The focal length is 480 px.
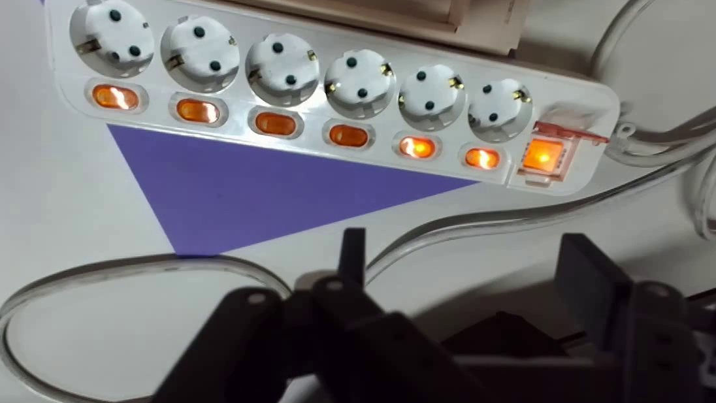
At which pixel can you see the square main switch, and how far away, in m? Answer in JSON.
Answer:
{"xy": [543, 154], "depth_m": 0.296}

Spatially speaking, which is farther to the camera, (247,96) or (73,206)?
(73,206)

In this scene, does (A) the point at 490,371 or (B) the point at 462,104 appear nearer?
(A) the point at 490,371

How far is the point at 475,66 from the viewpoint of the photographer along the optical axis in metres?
0.267

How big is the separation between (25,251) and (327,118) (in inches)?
9.24

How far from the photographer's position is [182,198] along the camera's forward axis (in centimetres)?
33.0

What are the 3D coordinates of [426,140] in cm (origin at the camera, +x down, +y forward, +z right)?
(-3.6, 28.4, 4.1)

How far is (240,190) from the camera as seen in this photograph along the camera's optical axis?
0.330 m

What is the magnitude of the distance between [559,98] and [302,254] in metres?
0.205

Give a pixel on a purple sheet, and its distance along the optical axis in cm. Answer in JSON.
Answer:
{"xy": [251, 185], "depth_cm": 32.9}

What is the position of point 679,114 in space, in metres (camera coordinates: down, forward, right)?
(-0.062, 0.333, 0.229)

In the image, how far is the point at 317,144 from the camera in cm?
28.1

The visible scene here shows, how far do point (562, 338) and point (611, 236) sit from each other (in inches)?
4.30

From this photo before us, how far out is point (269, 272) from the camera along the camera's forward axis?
0.363 m

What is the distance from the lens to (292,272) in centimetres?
36.5

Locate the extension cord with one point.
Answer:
[316,110]

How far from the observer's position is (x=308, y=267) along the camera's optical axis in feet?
1.196

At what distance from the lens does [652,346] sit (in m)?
0.090

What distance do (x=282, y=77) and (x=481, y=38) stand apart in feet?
0.378

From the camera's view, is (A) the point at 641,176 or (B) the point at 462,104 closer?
(B) the point at 462,104
